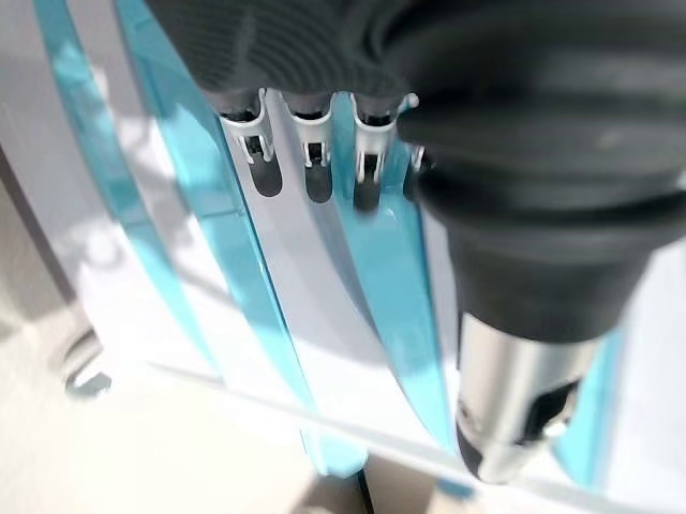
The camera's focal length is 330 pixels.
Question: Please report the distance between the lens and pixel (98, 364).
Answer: The depth is 0.499 meters.

